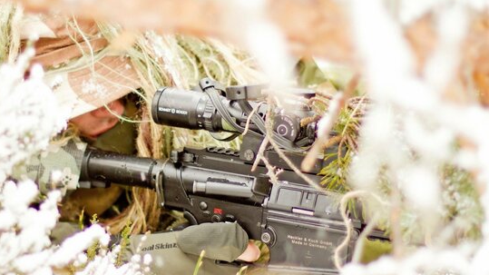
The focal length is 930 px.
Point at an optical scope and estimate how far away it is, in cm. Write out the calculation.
Location: (233, 112)
Opposite edges: (153, 100), (315, 123)
Size in the image = √((315 - 153)² + (123 - 100)²) = 164 px
Physical size ≈ 18.2 cm
Distance from the camera = focal length · physical size / size in the image = 930 · 18.2 / 164 = 103.2 cm
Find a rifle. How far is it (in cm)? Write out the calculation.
Location: (244, 184)
Opposite edges: (151, 113), (347, 260)
Size in the image = √((347 - 151)² + (260 - 113)²) = 245 px
Physical size ≈ 27.8 cm
Distance from the camera = focal length · physical size / size in the image = 930 · 27.8 / 245 = 105.5 cm
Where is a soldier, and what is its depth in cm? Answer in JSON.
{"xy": [102, 126], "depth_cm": 122.1}
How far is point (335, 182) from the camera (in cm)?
97.8
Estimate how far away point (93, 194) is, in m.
1.275
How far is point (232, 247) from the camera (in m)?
1.077
